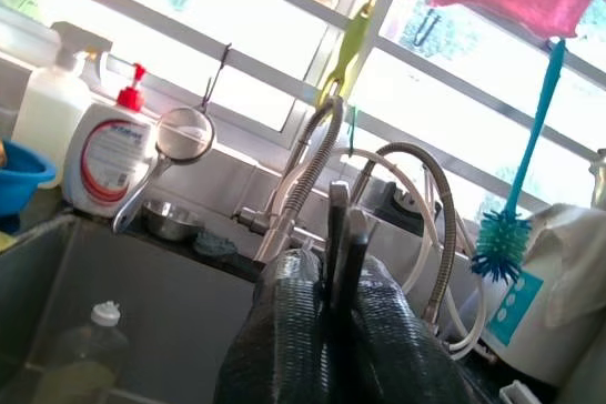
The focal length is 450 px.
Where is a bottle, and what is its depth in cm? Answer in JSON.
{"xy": [82, 370], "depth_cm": 47.6}
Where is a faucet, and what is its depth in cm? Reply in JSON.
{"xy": [275, 225], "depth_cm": 38.7}
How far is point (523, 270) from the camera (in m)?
0.642
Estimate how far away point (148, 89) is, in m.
0.581
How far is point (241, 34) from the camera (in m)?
0.645
